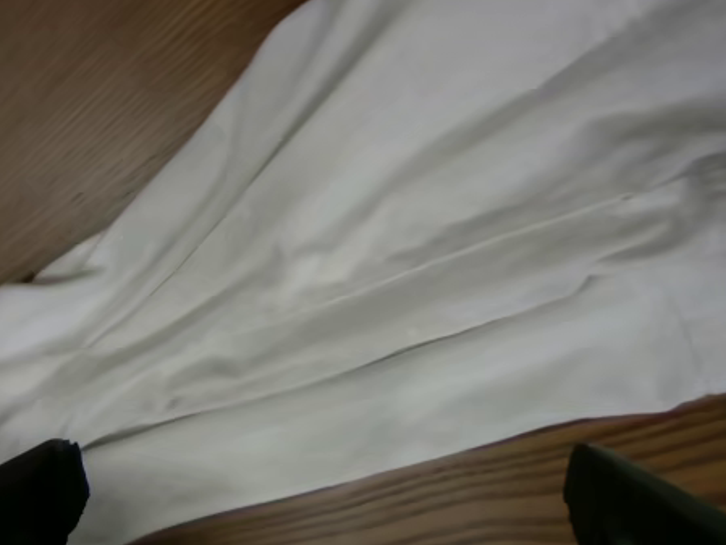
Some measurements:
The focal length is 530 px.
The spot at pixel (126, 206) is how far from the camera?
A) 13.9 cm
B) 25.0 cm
B)
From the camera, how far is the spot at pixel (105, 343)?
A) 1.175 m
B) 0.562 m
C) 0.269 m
C)
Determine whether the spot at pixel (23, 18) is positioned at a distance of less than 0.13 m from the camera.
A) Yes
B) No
B)
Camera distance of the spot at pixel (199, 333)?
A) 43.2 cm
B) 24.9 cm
B)
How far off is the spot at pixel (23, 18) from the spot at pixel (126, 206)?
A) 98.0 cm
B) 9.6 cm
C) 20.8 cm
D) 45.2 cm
B)
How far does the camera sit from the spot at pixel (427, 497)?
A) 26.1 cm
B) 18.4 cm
A)
